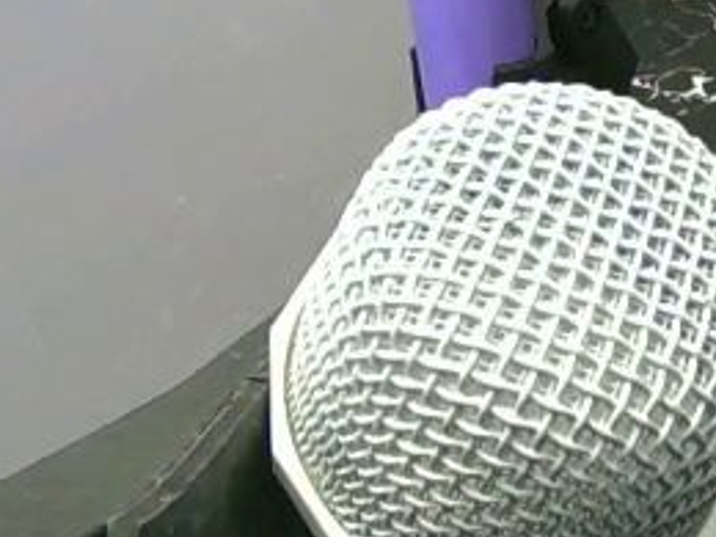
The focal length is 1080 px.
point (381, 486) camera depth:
10.2 cm
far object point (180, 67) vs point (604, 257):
point (180, 67)
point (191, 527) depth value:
9.1 cm
